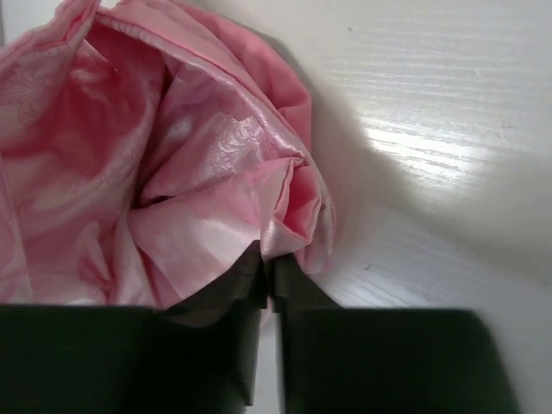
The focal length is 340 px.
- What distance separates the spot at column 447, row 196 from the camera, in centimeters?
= 13.5
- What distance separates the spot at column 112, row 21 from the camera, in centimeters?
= 16.7
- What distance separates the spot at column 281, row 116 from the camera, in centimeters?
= 15.6
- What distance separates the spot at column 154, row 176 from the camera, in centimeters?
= 21.5
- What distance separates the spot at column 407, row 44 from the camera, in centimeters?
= 13.2
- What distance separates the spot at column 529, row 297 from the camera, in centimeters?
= 12.6
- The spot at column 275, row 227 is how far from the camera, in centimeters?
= 12.3
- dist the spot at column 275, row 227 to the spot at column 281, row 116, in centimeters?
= 5.9
